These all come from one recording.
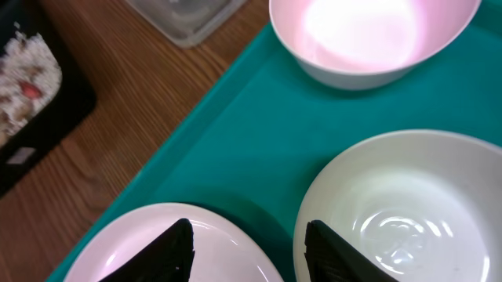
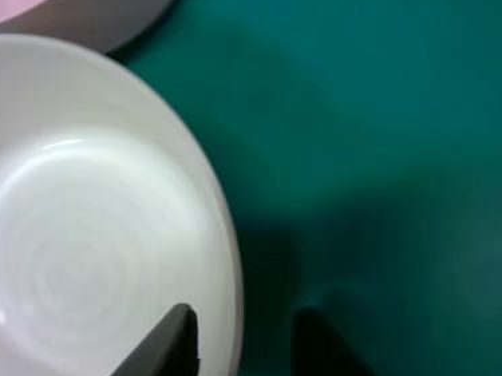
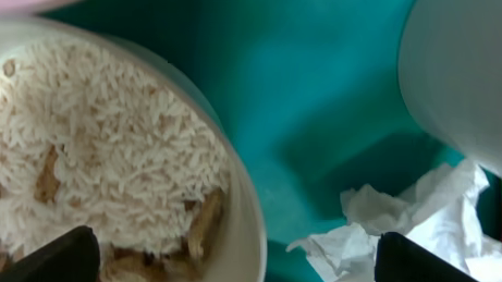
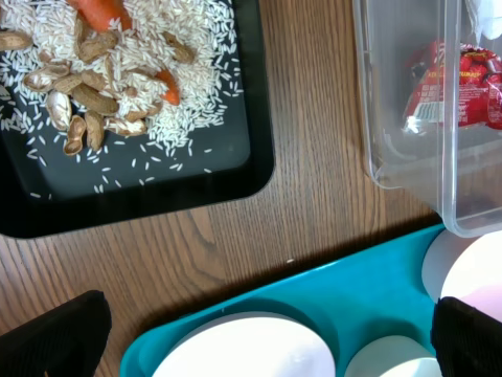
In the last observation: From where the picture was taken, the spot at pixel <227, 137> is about 26.3 cm away.
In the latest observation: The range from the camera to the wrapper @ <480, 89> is 25.5 cm.
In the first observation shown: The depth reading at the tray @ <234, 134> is 20.8 cm.
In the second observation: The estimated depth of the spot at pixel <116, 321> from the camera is 12.8 cm.
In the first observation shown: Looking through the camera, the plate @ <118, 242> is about 19.5 cm away.
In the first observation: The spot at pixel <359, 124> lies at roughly 18.3 cm from the camera.
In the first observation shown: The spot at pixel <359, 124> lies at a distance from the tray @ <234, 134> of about 9.4 cm.
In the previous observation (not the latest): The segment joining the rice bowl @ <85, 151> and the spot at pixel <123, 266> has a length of 4.2 cm.
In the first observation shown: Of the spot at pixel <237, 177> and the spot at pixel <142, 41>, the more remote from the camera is the spot at pixel <142, 41>.
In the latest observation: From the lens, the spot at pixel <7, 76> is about 22.6 cm away.
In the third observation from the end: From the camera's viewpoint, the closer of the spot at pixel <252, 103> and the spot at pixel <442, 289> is the spot at pixel <442, 289>.
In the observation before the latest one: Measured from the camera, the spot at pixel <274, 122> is 12.8 cm away.
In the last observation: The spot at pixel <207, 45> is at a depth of 23.3 cm.
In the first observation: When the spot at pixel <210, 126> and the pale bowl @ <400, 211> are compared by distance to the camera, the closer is the pale bowl @ <400, 211>.
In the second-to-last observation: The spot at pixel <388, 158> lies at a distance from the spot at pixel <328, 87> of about 3.8 cm.
